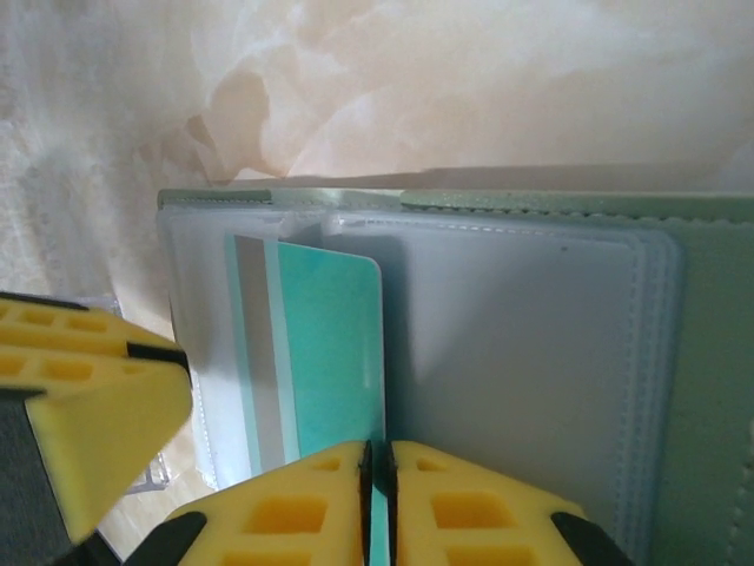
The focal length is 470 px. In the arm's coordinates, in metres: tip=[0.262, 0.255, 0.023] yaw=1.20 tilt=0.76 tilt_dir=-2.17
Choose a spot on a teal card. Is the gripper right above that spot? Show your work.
Teal card: pixel (323, 354)
Spot straight below the gripper: (386, 458)
Error right in the image ~ -0.019 m
Error up in the image ~ 0.017 m
Image right, in the arm's axes = (cos(yaw), sin(yaw)) = (cos(1.20), sin(1.20)) = (0.362, 0.932)
Image up, in the arm's axes = (-sin(yaw), cos(yaw)) = (-0.932, 0.362)
Move = error right * image right + error up * image up = -0.019 * (0.362, 0.932) + 0.017 * (-0.932, 0.362) = (-0.023, -0.012) m
Goal = tip + move = (0.262, 0.255) + (-0.023, -0.012) = (0.239, 0.243) m
Length of the move = sqrt((-0.023)**2 + (-0.012)**2) = 0.026 m
Lined up (within 0.02 m)? 0.026 >= 0.02, so no
